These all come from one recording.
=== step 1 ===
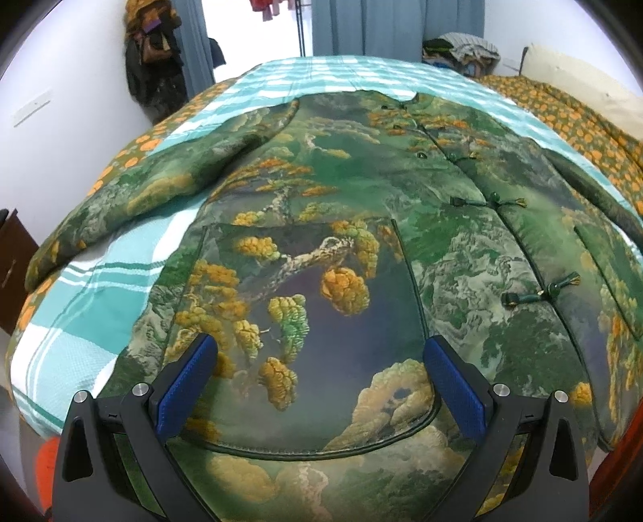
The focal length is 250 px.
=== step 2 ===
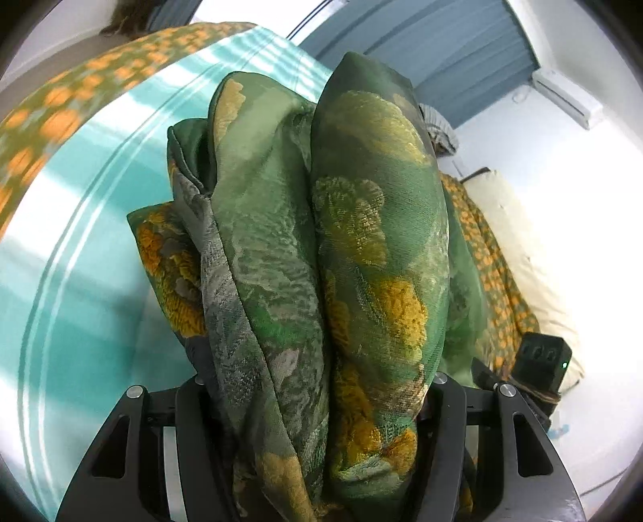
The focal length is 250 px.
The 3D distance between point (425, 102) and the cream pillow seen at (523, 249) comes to 1697 mm.
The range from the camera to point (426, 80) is 1595 mm.
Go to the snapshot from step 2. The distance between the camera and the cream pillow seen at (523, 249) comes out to 1164 mm.
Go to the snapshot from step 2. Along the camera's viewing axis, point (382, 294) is 66 mm out.
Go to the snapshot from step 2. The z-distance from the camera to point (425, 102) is 1894 mm.
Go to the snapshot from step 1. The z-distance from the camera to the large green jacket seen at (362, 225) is 169 mm.
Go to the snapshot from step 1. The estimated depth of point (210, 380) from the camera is 107 mm.
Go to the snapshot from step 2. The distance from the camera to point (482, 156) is 1789 mm.
